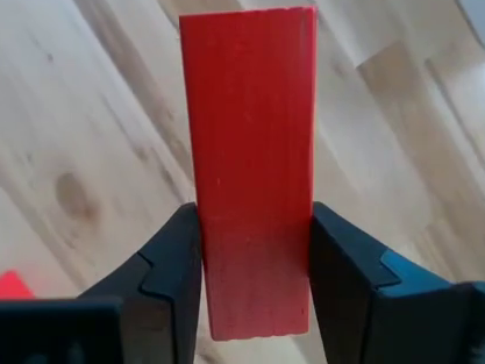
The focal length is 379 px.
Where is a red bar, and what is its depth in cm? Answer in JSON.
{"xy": [250, 166], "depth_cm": 8.8}
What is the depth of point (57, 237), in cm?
23.1
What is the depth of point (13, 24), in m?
0.226
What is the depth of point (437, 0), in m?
0.257
